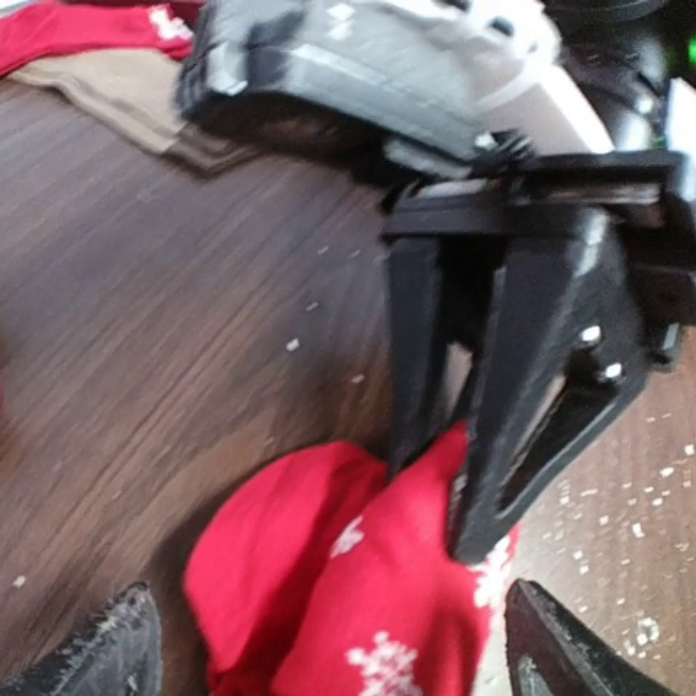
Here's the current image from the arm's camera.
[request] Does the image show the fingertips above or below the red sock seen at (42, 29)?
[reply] Below.
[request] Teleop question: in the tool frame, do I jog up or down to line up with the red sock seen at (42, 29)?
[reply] Up.
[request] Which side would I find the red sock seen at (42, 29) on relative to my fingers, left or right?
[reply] Left.
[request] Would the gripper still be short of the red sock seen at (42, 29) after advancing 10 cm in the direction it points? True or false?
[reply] True.
